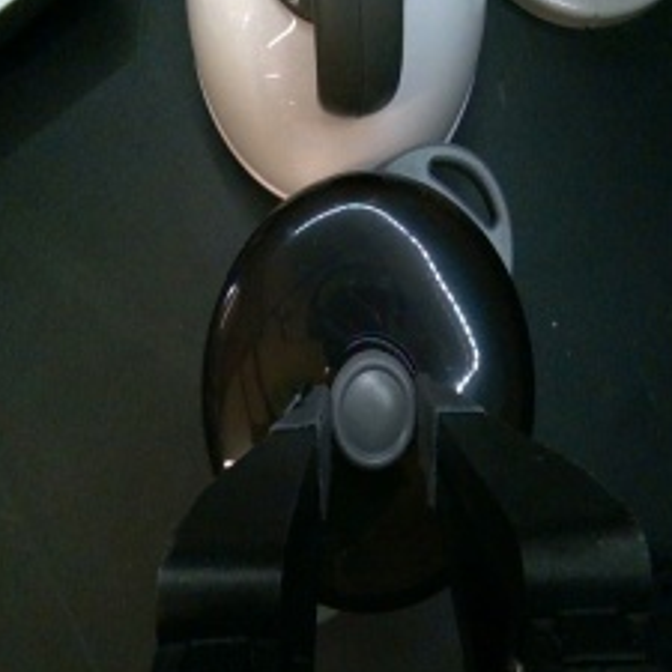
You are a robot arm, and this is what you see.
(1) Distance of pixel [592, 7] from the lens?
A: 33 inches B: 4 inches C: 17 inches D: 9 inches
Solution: D
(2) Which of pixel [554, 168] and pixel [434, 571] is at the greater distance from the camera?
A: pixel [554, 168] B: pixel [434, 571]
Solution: A
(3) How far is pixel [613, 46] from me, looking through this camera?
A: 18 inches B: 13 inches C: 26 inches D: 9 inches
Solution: D
